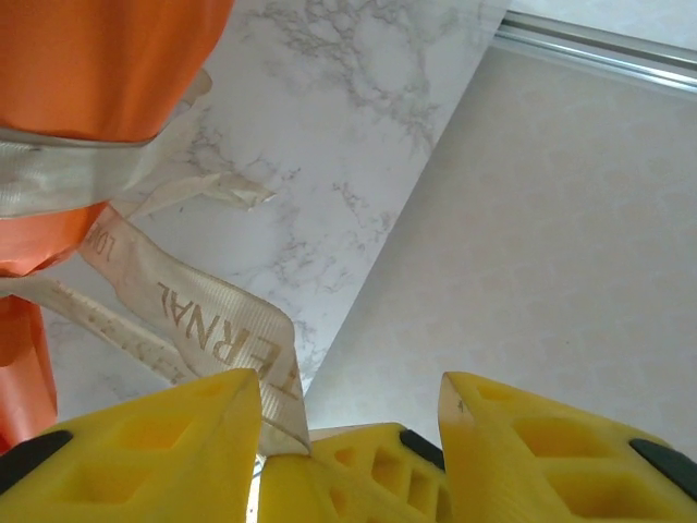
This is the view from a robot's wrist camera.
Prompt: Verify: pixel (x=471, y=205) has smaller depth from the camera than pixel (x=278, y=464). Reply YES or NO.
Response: NO

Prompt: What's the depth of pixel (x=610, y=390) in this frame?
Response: 53.7 centimeters

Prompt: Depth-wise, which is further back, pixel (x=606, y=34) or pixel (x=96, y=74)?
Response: Pixel (x=606, y=34)

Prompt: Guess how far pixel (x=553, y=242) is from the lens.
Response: 58.2 centimeters

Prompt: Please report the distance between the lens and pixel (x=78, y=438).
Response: 6.4 centimeters

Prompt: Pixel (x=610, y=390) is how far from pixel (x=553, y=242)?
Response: 20.2 centimeters

